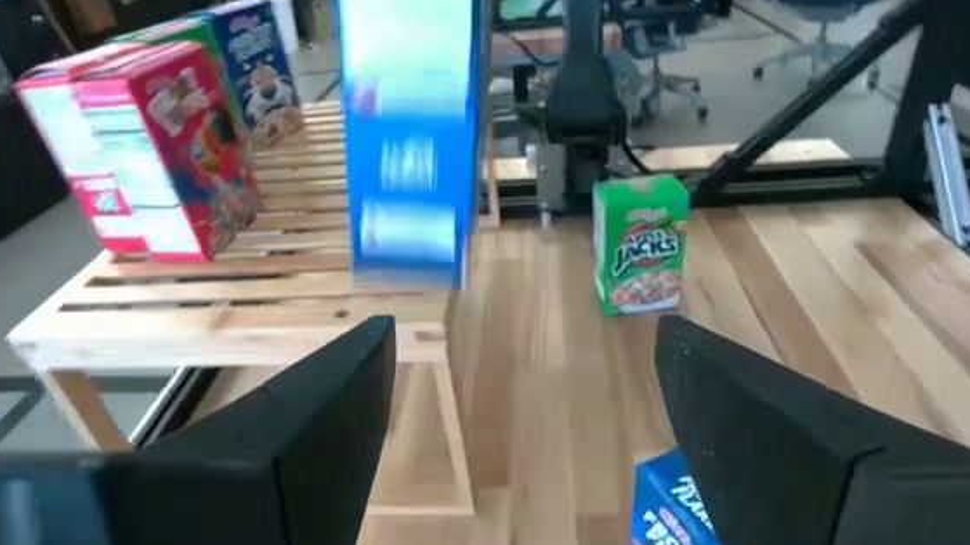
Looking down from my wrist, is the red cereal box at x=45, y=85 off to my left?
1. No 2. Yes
2
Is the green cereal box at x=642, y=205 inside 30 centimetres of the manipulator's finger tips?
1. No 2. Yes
1
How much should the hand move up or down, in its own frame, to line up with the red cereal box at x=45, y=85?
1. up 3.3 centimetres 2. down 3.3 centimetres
1
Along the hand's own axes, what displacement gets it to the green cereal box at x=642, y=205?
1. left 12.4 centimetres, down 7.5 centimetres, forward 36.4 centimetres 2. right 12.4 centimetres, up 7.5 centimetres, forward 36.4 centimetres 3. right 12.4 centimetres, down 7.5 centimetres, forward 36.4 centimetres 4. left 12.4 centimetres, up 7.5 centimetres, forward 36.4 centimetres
3
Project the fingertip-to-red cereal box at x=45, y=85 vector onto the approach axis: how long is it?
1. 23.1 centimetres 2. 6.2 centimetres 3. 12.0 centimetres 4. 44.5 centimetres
1
